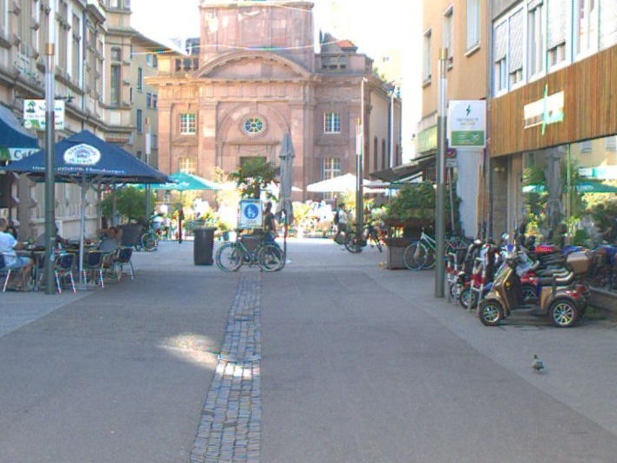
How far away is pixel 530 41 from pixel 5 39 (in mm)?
13273

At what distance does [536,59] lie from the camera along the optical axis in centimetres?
2709

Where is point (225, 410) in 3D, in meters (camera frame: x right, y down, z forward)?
(-0.71, 1.44, 11.83)

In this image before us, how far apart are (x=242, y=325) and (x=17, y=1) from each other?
57.1 feet

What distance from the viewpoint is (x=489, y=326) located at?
1975 cm

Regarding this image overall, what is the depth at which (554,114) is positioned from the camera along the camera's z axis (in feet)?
80.1

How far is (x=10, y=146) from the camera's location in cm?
3175

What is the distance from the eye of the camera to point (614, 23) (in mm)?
20692

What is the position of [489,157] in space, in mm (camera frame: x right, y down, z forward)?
(4042, -1587, 31708)

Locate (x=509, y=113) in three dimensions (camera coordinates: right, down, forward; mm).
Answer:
(4137, -2320, 29224)

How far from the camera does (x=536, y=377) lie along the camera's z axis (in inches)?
552

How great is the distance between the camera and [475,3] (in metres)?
35.5

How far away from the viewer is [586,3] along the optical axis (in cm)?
2258

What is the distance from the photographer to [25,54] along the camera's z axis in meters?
36.9

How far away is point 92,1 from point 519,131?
2723cm
